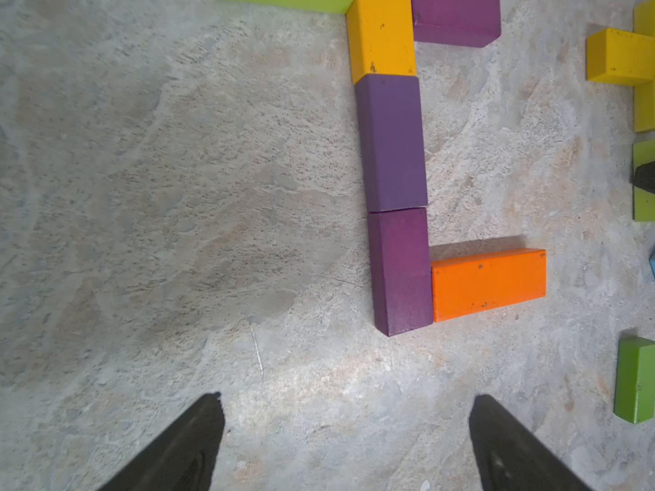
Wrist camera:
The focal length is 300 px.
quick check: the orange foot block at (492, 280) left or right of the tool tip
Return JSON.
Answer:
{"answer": "right"}
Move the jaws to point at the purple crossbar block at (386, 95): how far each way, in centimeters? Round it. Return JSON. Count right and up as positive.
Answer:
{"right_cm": 2, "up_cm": 8}
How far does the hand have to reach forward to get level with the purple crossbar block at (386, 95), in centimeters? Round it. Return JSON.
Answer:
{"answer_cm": 9}
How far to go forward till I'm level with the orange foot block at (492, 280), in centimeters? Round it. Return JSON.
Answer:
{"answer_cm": 8}
